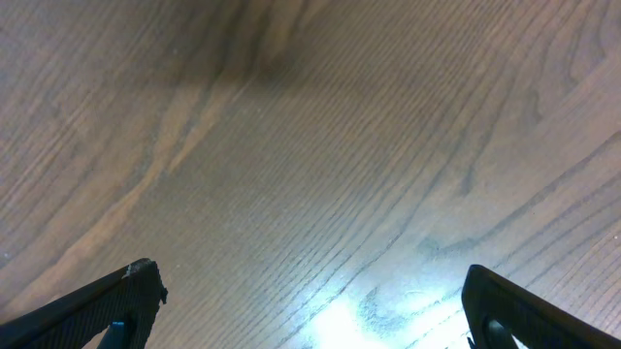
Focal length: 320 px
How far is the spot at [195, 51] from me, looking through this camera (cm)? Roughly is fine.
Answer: 24
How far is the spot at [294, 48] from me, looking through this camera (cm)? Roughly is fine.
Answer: 24
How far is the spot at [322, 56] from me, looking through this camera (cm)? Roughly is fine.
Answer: 24
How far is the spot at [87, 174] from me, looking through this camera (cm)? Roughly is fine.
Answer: 25
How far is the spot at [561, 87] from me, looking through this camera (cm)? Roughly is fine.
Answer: 24
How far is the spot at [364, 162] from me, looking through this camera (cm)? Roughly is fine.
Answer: 24
